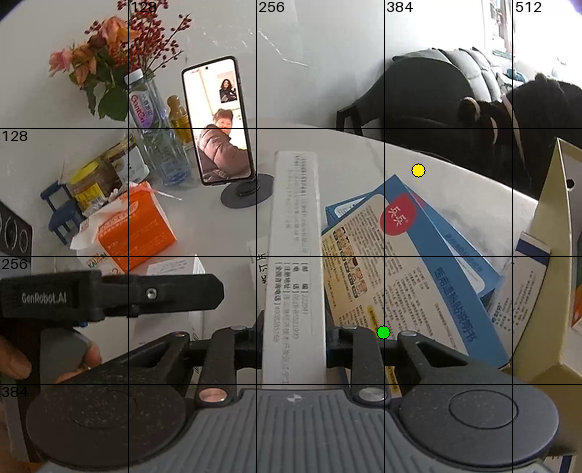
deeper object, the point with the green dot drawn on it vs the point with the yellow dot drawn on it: the point with the yellow dot drawn on it
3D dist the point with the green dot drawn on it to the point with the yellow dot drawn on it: 11.2 inches
